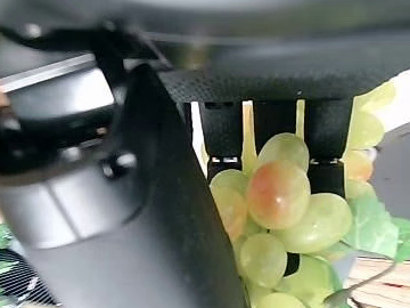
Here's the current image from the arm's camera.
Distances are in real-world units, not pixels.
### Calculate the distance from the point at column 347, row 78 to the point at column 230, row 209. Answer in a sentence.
I get 0.055 metres.

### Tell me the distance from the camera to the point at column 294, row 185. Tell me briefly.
Maybe 0.101 metres.

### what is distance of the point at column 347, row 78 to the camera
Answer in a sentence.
I'd estimate 0.078 metres.

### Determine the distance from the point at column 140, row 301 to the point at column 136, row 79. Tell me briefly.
About 0.038 metres apart.

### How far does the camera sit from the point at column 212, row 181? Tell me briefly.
0.129 metres from the camera.

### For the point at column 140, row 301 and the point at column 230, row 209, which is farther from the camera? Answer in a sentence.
The point at column 230, row 209 is further.

